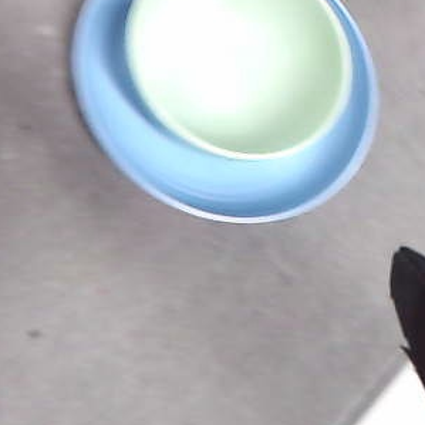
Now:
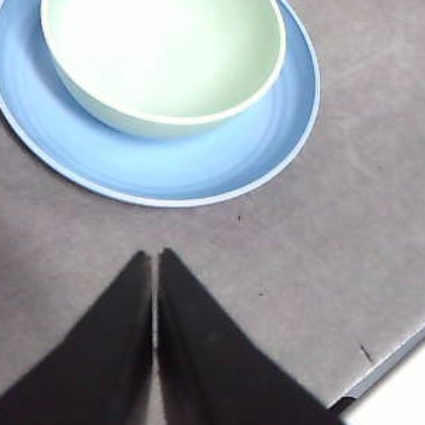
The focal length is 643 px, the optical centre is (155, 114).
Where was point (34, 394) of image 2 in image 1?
on the gripper
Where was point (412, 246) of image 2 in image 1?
[329, 348]
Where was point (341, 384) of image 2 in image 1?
out of view
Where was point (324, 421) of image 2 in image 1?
on the gripper
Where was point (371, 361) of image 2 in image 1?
out of view
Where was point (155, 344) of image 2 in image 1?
on the gripper
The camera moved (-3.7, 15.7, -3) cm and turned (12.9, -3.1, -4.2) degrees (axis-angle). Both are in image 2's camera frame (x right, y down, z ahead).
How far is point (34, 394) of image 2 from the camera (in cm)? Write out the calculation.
Match in image 1: it moves with the camera, so can't triangulate
Estimated depth ≈ 7.6 cm
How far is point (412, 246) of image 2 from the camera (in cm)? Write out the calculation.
Match in image 1: (329, 348)
Lens distortion: small
Corrected for the turn = (329, 348) rotated by (-12.9, 3.1, 4.2) degrees = (365, 552)
Disparity in y = 552 - 246 = 306 px
Pixels from centre = 552 - 114 = 438 px
Depth = (focal length · move down - pixels from centre · move ahead) / disparity = (643 · 15.7 - 438 · (-3)) / 306 = (10095.1 - (-1314)) / 306 = 11409.1 / 306 = 37.3 cm
